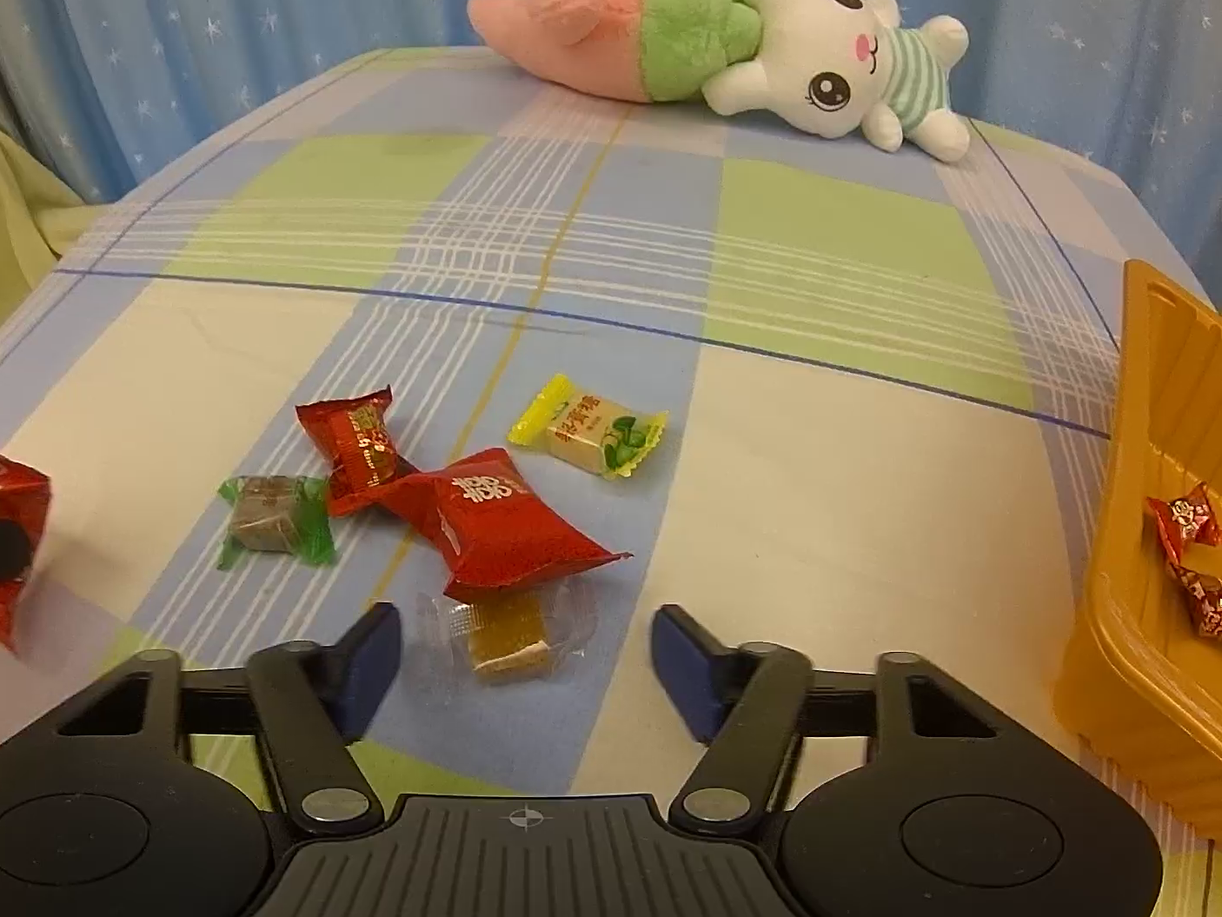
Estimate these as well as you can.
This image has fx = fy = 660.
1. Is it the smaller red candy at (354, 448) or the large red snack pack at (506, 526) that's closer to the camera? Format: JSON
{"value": "large red snack pack"}
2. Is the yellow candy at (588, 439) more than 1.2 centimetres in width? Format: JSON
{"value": true}
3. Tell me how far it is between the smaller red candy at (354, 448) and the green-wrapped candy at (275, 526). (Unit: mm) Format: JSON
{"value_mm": 35}
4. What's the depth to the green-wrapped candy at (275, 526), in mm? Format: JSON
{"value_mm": 189}
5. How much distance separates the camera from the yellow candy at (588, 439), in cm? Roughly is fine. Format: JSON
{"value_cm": 20}
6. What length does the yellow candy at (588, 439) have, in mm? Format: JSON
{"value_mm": 44}
